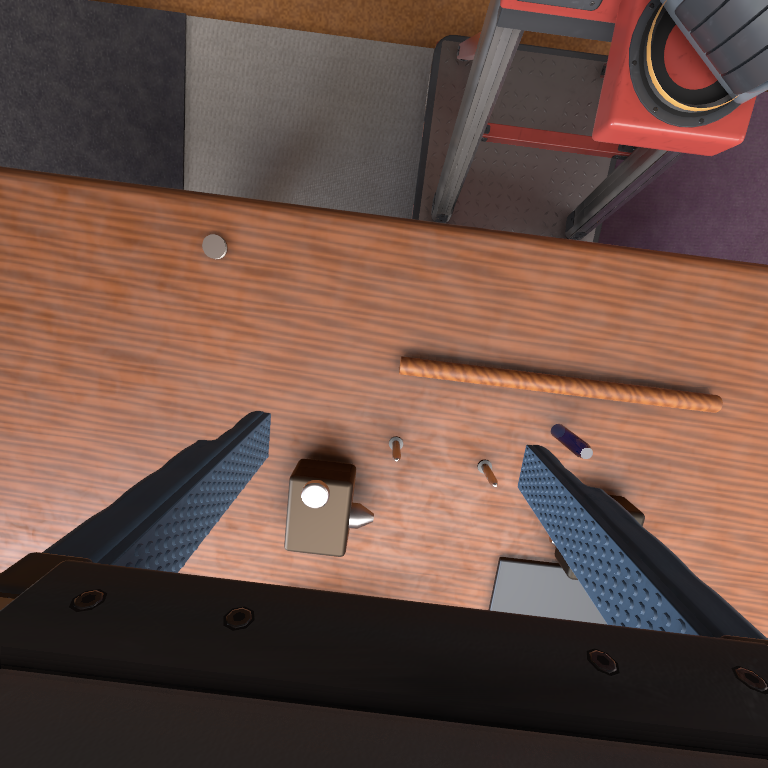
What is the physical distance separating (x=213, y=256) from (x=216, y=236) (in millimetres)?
27

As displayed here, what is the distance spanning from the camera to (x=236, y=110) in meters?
1.239

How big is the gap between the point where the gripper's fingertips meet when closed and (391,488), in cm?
44.4

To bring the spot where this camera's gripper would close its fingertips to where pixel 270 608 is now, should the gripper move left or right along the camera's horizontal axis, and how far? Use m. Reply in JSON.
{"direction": "left", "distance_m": 0.025}

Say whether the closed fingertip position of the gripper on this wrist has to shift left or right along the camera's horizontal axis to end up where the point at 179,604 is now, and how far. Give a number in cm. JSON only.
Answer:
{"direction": "left", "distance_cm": 3.9}

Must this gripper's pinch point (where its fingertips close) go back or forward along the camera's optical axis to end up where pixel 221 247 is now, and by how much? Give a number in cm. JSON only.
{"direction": "forward", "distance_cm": 34.3}

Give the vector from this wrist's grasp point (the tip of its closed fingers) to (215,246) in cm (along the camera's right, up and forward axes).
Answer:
(-23.6, 22.2, 34.3)

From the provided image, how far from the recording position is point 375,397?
599mm

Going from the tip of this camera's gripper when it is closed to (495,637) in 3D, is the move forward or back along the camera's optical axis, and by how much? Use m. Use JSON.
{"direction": "back", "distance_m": 0.139}

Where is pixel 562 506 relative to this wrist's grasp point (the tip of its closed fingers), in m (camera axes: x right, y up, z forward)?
(0.063, -0.014, -0.049)

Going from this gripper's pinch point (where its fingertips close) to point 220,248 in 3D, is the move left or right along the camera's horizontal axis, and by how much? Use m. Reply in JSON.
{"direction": "left", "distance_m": 0.229}

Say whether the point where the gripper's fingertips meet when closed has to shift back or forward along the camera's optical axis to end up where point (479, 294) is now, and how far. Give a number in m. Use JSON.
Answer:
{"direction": "forward", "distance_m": 0.361}

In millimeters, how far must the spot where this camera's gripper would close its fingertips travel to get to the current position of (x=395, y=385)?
391

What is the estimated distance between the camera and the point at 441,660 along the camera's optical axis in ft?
0.200

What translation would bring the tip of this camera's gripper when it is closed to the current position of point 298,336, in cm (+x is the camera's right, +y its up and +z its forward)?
(-13.0, 10.3, 37.6)

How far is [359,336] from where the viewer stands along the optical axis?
580 mm

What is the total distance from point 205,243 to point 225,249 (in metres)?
0.026

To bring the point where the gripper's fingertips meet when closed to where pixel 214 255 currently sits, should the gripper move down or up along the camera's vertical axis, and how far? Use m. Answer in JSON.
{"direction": "up", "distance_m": 0.210}

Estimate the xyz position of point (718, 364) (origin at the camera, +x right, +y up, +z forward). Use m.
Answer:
(0.485, 0.028, 0.583)

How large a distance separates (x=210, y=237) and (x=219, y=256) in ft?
0.088
